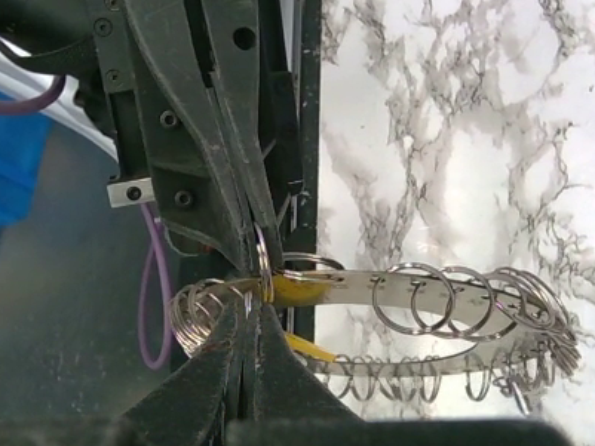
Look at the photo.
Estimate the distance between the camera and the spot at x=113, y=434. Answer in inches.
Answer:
1.5 inches.
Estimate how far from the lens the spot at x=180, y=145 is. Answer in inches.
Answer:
8.4 inches.
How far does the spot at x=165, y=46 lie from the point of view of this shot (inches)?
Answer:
7.5 inches.
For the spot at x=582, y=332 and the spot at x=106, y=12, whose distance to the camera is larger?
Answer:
The spot at x=582, y=332.
